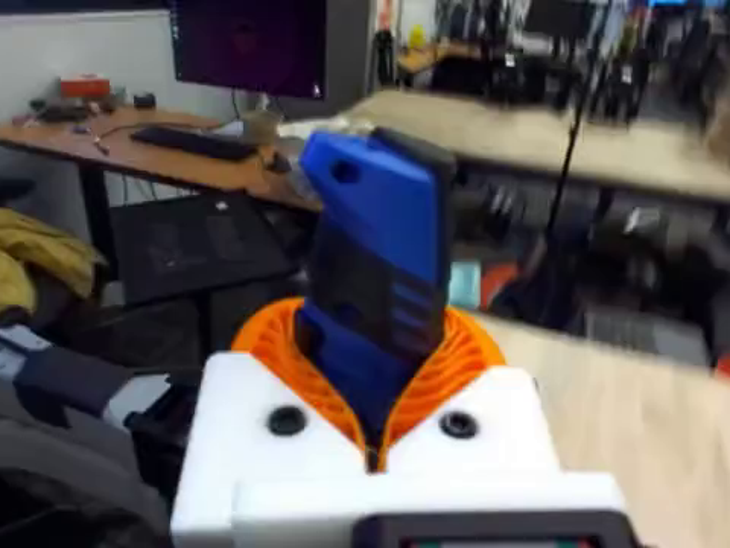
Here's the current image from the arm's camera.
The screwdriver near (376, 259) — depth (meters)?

0.16

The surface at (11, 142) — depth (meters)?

1.56

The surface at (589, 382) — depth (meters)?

0.82

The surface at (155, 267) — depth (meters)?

0.92

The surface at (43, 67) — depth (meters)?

1.73

